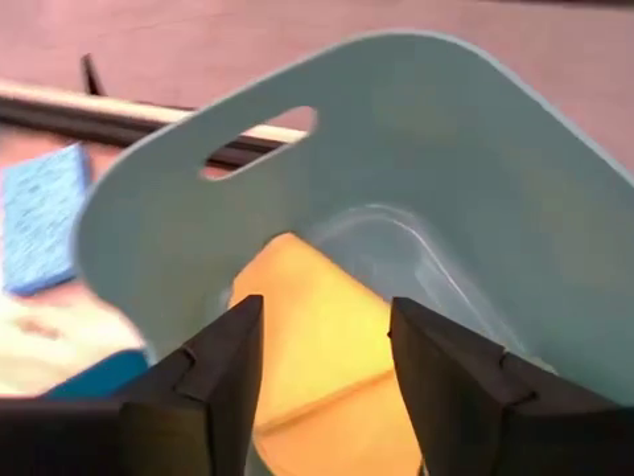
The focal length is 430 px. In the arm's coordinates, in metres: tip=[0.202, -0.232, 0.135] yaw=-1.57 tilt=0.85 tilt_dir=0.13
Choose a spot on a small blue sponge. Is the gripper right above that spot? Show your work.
Small blue sponge: at (45, 183)
Going straight down, the gripper lands at: (346, 391)
Offset right in the image: about -0.210 m
Offset up in the image: about 0.149 m
Image right, in the arm's axes = (cos(yaw), sin(yaw)) = (cos(-1.57), sin(-1.57)) = (0.001, -1.000)
Image up, in the arm's axes = (-sin(yaw), cos(yaw)) = (1.000, 0.001)
Move = offset right * image right + offset up * image up = -0.210 * (0.001, -1.000) + 0.149 * (1.000, 0.001) = (0.149, 0.210) m
Target = tip + move = (0.202, -0.232) + (0.149, 0.210) = (0.351, -0.022) m
Length of the move = sqrt(0.149^2 + 0.210^2) = 0.257 m
Lined up (within 0.02 m)? 0.257 >= 0.02, so no
